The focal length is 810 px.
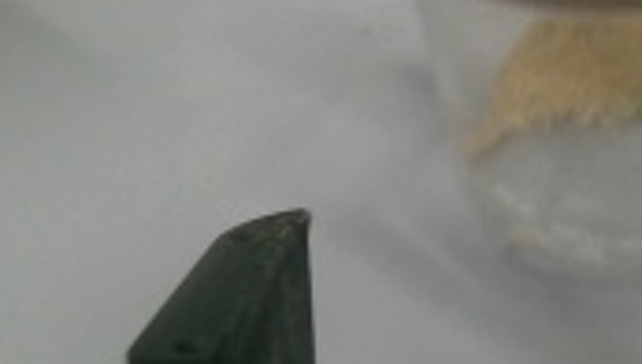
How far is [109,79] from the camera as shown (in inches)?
10.20

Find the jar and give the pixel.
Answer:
(625, 24)

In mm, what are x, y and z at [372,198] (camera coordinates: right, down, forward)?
(13, 4, 201)

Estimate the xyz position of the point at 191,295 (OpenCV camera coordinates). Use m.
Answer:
(-0.012, 0.011, 0.083)

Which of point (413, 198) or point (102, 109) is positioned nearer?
point (413, 198)

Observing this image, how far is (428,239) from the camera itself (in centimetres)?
18.9

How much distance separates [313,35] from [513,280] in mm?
105

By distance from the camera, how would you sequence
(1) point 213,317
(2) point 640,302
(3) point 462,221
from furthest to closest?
(3) point 462,221
(2) point 640,302
(1) point 213,317

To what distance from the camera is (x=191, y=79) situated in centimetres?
24.8

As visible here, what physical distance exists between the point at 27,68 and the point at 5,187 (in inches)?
1.91

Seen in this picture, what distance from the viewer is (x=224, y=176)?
0.221 m

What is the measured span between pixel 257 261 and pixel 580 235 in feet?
0.360

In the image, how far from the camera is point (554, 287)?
0.561ft

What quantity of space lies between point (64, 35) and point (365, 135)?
0.118m

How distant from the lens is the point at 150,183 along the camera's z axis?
8.94 inches

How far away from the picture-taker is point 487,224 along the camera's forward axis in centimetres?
18.6

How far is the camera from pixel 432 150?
8.07 inches

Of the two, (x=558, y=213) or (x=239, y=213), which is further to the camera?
(x=239, y=213)
